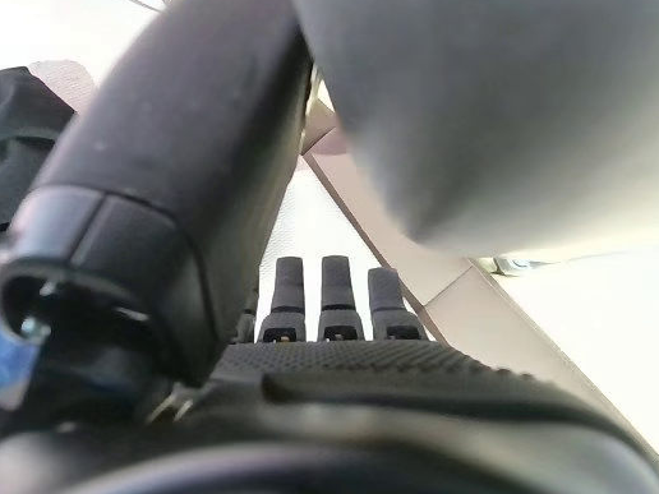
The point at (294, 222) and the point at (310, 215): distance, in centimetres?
2.1 cm
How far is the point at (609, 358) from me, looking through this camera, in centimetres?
56.0 cm
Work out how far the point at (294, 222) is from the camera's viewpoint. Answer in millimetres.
369 mm
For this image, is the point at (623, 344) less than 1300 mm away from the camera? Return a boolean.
True
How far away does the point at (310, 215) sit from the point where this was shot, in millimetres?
381 mm
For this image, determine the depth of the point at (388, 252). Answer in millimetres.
396 mm
